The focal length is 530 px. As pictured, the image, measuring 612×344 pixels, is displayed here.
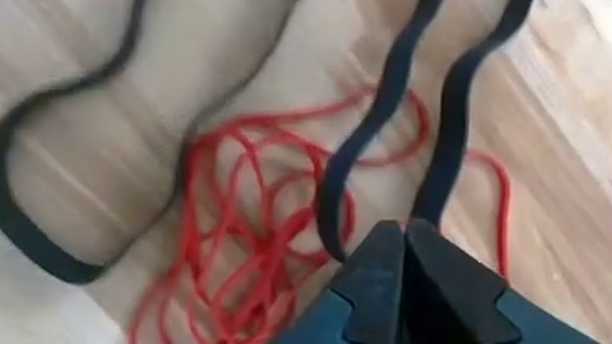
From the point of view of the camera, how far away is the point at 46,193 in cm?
17.0

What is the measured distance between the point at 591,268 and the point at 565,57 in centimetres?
8.5

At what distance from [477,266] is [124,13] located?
0.14 meters

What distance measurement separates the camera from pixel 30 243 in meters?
0.17

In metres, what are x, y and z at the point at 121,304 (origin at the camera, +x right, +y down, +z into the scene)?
(-0.058, 0.042, 0.176)

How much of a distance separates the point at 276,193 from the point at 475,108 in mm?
80

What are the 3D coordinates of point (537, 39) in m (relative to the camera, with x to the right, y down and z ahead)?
(0.089, -0.051, 0.193)

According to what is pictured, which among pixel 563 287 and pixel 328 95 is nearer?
pixel 328 95

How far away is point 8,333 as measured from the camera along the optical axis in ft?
0.56

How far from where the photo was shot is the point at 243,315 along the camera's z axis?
178 millimetres

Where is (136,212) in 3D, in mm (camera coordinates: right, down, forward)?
(-53, 13, 174)

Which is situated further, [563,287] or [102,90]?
[563,287]

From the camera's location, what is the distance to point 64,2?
167 millimetres

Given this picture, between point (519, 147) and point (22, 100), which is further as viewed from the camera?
point (519, 147)

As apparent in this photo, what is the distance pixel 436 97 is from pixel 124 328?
13.0 cm

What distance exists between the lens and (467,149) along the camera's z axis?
19.2 centimetres

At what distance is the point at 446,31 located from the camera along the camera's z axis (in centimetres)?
18.7

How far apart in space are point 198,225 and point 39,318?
55 mm

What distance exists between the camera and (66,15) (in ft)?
0.55

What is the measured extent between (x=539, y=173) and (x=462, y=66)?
0.175ft

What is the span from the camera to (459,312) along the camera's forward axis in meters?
0.07
